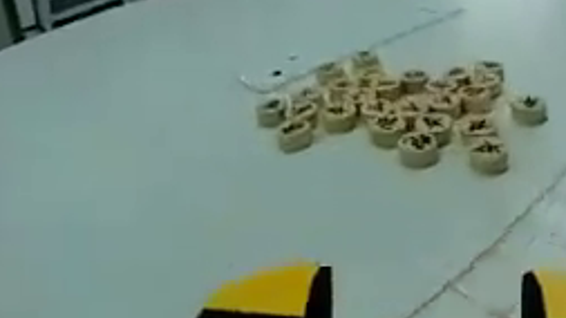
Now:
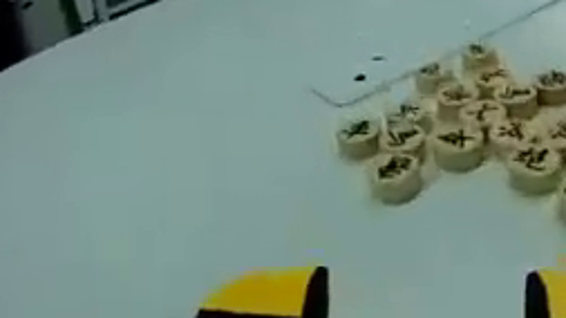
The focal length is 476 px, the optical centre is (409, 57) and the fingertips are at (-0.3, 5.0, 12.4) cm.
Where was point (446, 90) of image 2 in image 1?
[336, 81]
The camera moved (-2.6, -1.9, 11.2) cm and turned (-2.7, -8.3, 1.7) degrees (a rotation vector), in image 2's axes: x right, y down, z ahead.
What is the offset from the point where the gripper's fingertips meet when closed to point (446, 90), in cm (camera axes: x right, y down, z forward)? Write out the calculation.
Same point in image 1: (336, 81)
Lens distortion: small
Without the rotation = (336, 81) rotated by (2.7, 8.3, -1.7) degrees = (406, 59)
Shift in x = 406 − 446 = -40 px
Pixels from centre = 406 − 409 = -3 px
Depth = (focal length × move right − pixels from centre × move ahead) / shift = (476 × (-2.6) − (-3) × 11.2) / (-40) = (-1237.6 − (-33.6)) / (-40) = -1204 / (-40) = 30.1 cm
Right of the camera = (x − centre x) × depth / focal length = (446 − 409) × 30.1 / 476 = 2.3 cm
Down from the camera = (y − centre y) × depth / focal length = (90 − 57) × 30.1 / 476 = 2.1 cm
From the fingertips = (right, down, depth) − fingertips = (2.3, 2.1, 30.1) − (-0.3, 5.0, 12.4) = (2.6, -2.9, 17.7) cm
Between the fingers? no
